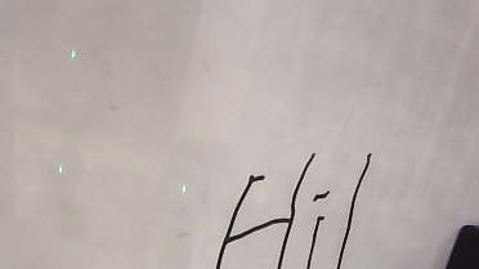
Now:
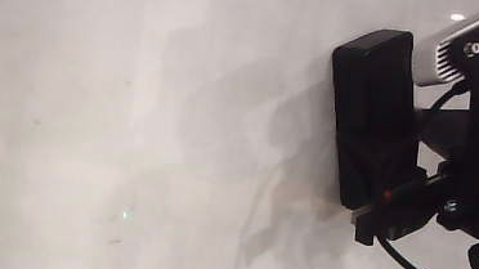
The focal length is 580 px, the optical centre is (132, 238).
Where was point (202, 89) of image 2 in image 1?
[283, 78]
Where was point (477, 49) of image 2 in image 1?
moved
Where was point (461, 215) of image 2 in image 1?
moved
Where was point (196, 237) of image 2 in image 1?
[266, 234]
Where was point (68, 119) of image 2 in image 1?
[142, 105]
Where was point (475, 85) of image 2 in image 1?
moved
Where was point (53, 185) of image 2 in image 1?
[122, 175]
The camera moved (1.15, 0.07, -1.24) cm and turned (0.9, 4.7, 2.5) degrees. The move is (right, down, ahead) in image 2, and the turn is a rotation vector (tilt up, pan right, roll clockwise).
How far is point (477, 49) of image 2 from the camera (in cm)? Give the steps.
Same point in image 1: it moved, so can't triangulate
Depth ~ 30.4 cm
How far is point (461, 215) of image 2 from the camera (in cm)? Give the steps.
Same point in image 1: it moved, so can't triangulate
Depth ~ 33.8 cm
